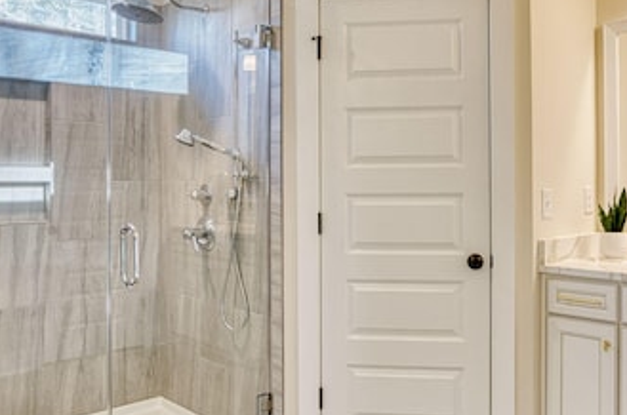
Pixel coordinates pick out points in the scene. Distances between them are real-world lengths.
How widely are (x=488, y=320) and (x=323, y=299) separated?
725 millimetres

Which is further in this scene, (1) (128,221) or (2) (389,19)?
(1) (128,221)

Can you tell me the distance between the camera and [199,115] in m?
3.29

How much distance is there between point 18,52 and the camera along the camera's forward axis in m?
3.06

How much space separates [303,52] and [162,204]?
1.13 m

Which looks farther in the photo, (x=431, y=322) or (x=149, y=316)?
(x=149, y=316)

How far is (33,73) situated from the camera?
3.10 metres

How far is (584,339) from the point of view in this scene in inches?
102

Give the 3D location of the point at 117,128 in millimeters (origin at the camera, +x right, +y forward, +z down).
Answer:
(-969, 3224, -396)

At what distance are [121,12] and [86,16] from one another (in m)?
0.16

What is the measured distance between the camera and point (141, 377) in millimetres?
3415

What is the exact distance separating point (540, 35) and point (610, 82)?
0.55 m

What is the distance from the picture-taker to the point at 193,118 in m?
3.30

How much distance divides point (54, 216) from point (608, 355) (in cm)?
261

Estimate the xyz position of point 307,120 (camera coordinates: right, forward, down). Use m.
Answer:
(-0.02, 2.82, -0.38)

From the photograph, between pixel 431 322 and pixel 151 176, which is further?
pixel 151 176

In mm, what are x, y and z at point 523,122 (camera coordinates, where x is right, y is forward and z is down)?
(893, 2668, -362)

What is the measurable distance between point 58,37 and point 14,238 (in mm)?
991

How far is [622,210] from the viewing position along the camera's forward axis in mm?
2902

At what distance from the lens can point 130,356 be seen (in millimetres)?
3409

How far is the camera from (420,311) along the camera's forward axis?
279 cm
